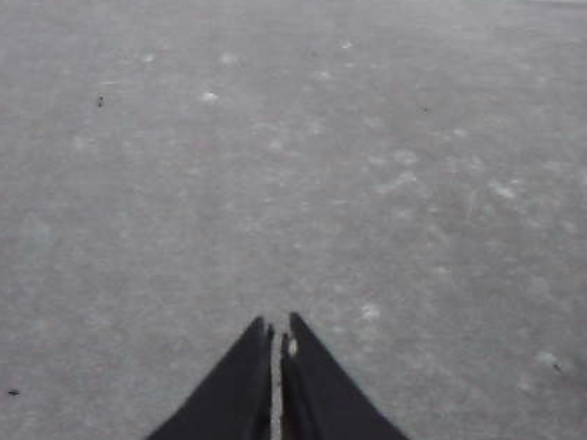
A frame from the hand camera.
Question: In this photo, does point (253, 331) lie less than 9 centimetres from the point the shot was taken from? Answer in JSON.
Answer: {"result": false}

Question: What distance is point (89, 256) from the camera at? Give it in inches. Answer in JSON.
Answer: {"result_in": 12.4}

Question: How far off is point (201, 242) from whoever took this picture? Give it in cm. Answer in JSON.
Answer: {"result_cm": 33.3}

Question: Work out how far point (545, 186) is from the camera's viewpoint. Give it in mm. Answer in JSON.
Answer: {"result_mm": 407}

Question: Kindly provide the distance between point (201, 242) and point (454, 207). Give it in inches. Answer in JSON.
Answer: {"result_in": 5.9}

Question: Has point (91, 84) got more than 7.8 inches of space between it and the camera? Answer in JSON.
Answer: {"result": true}

